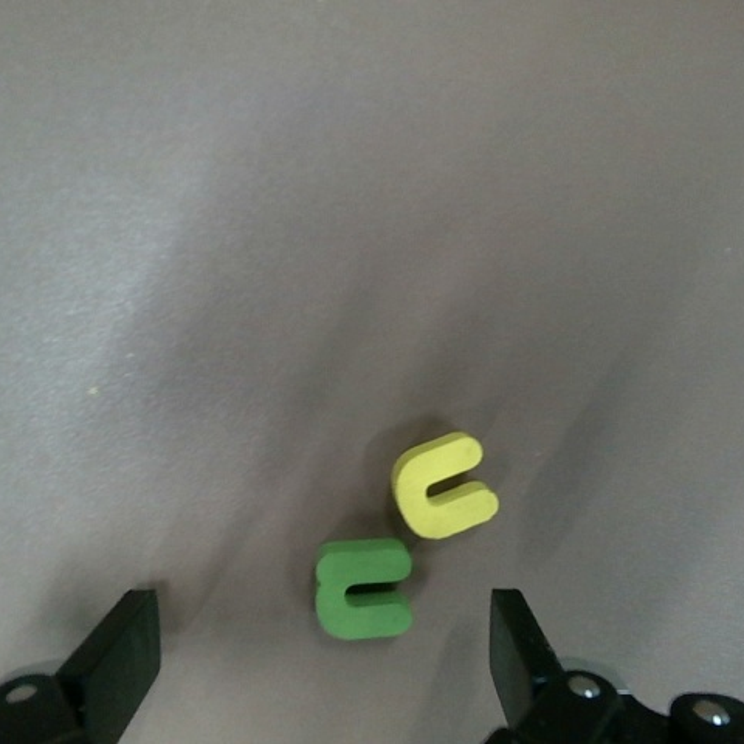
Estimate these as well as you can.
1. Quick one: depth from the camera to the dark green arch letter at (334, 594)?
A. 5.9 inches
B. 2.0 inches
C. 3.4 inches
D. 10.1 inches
A
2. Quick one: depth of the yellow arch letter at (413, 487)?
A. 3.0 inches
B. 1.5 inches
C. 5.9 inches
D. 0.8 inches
C
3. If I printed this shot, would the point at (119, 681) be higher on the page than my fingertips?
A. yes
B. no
B
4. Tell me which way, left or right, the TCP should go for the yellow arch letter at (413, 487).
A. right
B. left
A
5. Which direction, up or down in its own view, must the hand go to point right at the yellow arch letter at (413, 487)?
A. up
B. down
A
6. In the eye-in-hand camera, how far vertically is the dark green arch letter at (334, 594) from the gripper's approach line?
0.4 inches up
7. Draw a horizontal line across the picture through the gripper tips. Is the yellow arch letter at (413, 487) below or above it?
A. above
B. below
A
